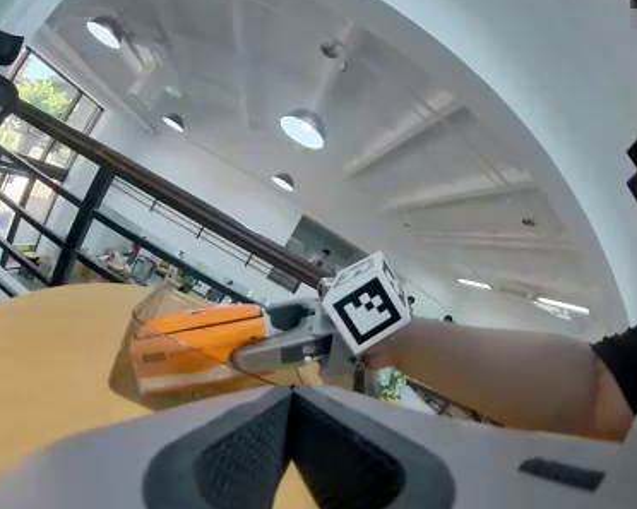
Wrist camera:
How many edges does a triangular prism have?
Nine edges
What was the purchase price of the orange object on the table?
The photo cannot show that.
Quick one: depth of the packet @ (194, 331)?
~0.24 m
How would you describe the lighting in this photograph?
The scene is brightly lit, with daylight from a window and several ceiling lamps switched on.
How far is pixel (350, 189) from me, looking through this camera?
~5.40 m
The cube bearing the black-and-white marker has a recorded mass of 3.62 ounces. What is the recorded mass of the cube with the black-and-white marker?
3.62 ounces
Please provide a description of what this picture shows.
A wide-angle, tilted indoor view shows a bare arm behind a gripping device with a black-and-white patterned cube, near an orange object on a wooden-coloured table, with a dark railing, a window and ceiling lamps in the background.
